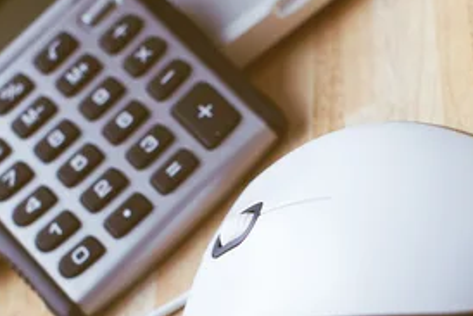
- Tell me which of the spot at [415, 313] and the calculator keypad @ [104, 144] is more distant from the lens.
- the calculator keypad @ [104, 144]
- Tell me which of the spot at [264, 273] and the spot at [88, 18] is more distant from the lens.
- the spot at [88, 18]
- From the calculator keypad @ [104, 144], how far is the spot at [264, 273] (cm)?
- 11 cm
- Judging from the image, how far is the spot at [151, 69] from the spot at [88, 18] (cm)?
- 4 cm
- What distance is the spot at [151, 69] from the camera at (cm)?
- 57 cm
